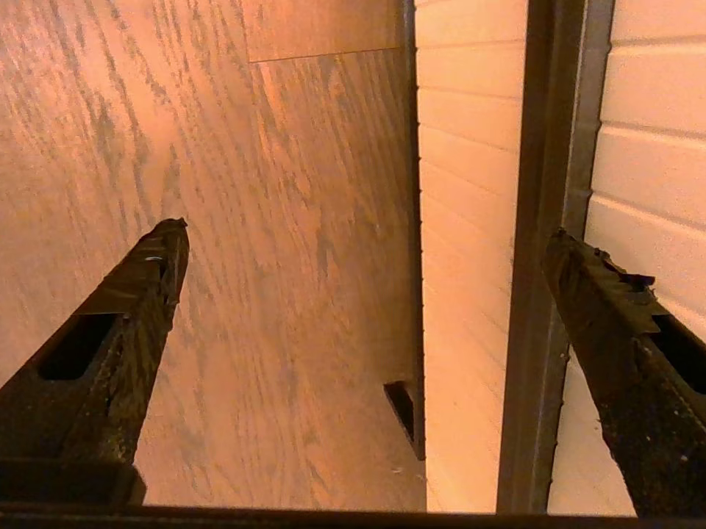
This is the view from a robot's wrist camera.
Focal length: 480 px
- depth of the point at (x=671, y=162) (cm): 12
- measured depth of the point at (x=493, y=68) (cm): 19
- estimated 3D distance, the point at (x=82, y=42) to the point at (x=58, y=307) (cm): 21
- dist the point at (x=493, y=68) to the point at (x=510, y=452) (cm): 16
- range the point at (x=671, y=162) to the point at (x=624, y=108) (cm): 2
